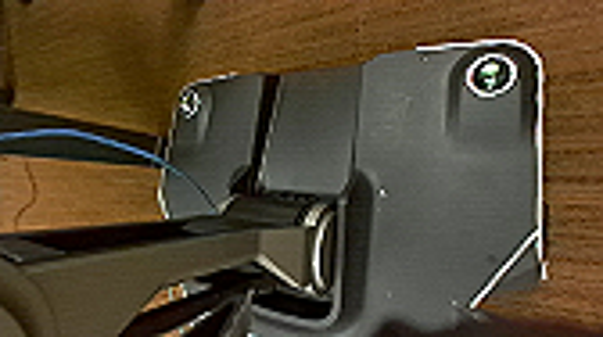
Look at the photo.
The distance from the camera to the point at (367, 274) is 442 millimetres.
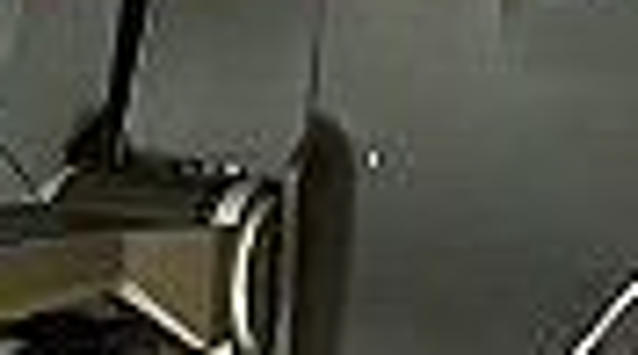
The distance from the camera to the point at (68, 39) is 573 millimetres.
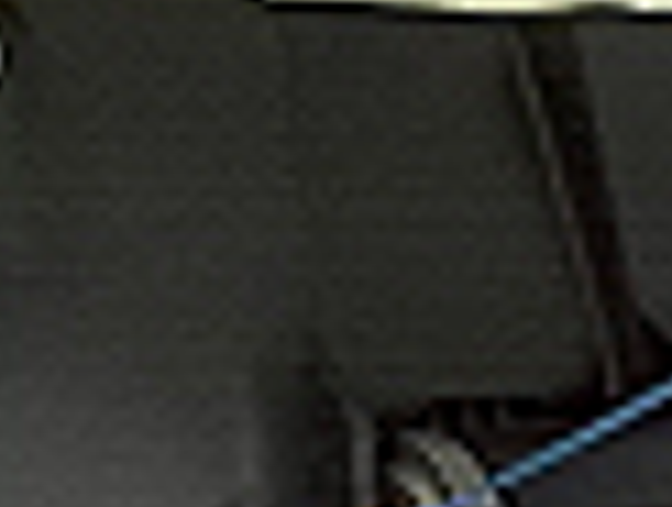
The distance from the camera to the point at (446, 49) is 603 millimetres.
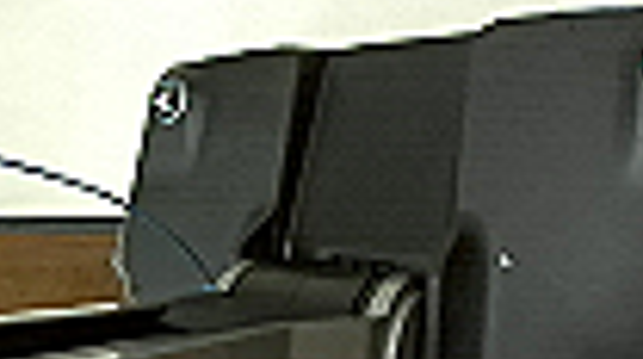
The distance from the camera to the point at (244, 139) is 623 millimetres.
